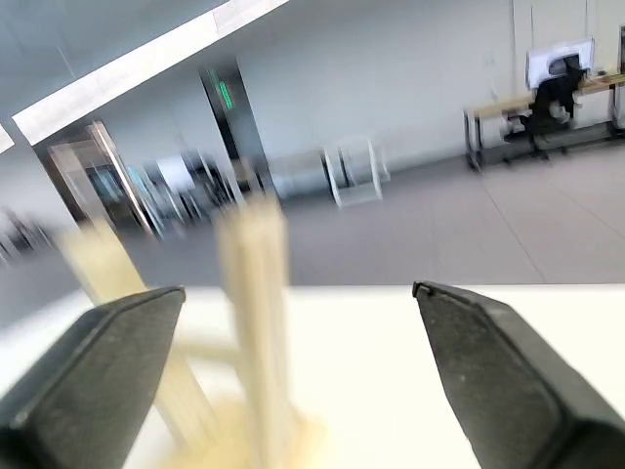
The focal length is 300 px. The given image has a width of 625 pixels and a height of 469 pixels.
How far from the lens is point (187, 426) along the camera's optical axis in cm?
25.6

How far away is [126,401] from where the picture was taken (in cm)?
6.8

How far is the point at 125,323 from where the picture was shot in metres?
0.070

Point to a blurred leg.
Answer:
[254, 312]

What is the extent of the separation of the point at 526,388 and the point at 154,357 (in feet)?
0.280

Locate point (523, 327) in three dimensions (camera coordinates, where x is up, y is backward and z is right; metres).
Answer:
(-0.015, -0.062, 0.045)

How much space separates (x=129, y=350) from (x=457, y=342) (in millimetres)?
80

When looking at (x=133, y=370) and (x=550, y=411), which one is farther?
(x=133, y=370)

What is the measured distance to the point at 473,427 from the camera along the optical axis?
0.229 ft

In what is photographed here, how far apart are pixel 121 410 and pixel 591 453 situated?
90mm

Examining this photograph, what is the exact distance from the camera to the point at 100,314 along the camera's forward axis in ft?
0.227

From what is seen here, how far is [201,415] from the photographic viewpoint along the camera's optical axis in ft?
0.871

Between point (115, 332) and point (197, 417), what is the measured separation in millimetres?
237

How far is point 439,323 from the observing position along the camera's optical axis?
84 millimetres

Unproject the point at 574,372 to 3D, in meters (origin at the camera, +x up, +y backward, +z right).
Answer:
(-0.021, -0.054, 0.049)

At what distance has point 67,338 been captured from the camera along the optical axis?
0.207 ft

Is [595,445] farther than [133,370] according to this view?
No
